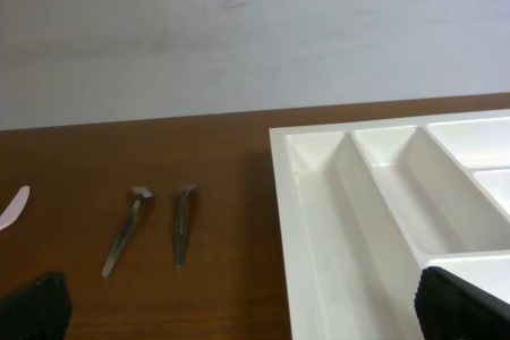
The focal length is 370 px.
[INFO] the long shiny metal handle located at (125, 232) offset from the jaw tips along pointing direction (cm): 23.5
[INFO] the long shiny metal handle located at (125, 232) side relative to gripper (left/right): left
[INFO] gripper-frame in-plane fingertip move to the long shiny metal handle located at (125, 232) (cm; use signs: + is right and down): (-12.5, 16.3)
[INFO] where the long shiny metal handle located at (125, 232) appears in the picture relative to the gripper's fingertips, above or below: above
